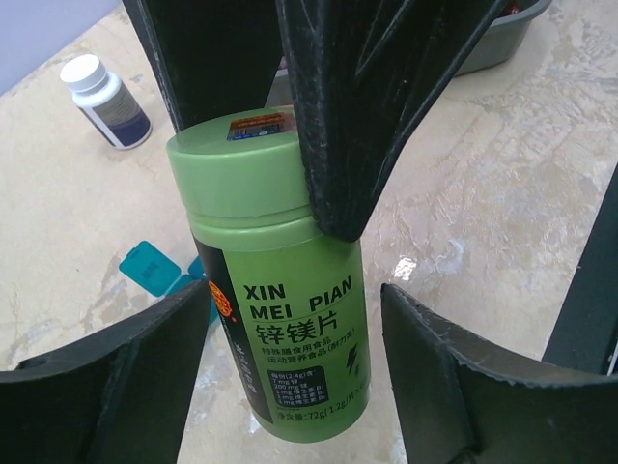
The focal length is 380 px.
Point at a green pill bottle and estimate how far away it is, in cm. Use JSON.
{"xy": [286, 282], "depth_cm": 9.7}
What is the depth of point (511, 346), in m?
0.25
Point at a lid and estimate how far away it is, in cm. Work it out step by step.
Pixel: (84, 72)
Endpoints: (67, 83), (100, 61)
Size in pixels = sqrt((100 - 67)^2 + (83 - 61)^2) = 40 px
Physical size: about 3.6 cm
Depth = focal length * physical size / size in pixels = 380 * 3.6 / 40 = 34.2 cm
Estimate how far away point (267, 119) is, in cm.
10.6
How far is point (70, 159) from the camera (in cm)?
42.3
